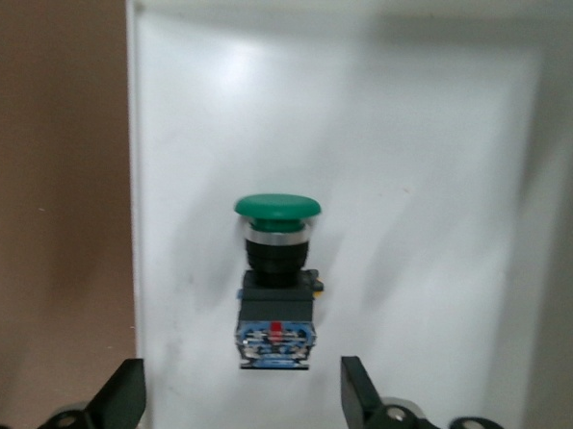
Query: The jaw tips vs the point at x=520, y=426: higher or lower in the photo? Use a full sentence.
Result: The jaw tips are higher in the photo.
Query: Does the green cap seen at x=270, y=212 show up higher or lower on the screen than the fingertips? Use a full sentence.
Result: The green cap seen at x=270, y=212 is higher in the frame.
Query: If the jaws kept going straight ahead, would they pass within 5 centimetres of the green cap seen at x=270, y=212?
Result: No.
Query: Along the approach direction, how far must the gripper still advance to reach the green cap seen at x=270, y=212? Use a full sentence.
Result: Measured along the approach axis, the fingertips are short of the green cap seen at x=270, y=212 by 34 millimetres.
